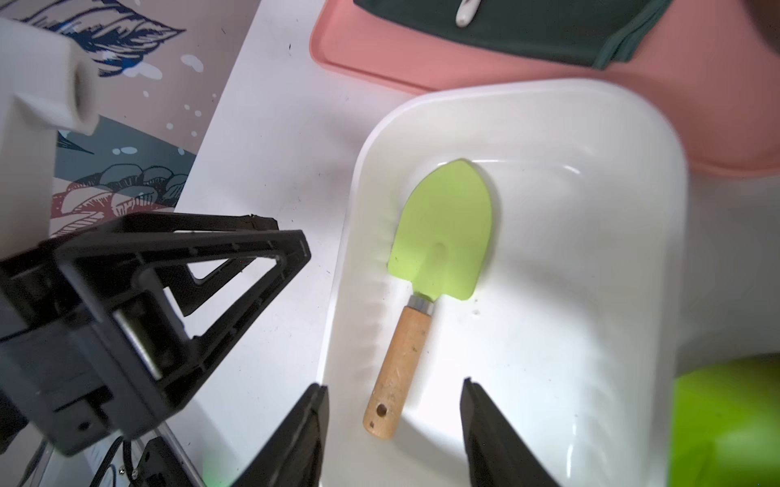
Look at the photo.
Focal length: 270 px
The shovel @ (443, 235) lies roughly 0.12 meters from the fingertips.
